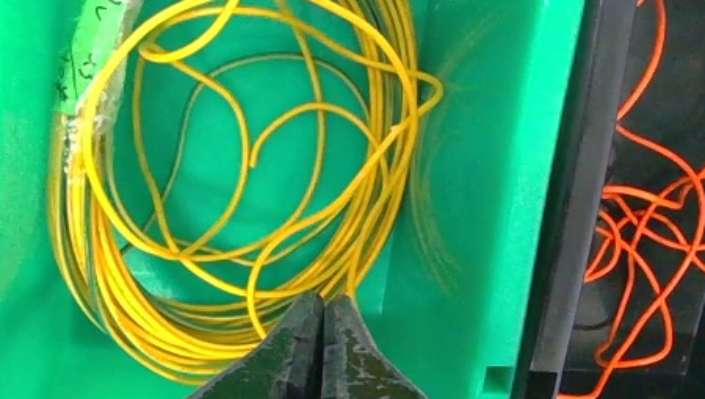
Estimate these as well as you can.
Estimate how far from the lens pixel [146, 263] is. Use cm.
20.1 cm

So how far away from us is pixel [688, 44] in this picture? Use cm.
22.4 cm

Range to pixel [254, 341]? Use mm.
193 mm

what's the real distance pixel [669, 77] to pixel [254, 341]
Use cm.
16.0 cm

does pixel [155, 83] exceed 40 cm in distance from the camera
no

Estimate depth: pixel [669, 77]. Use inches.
8.8 in

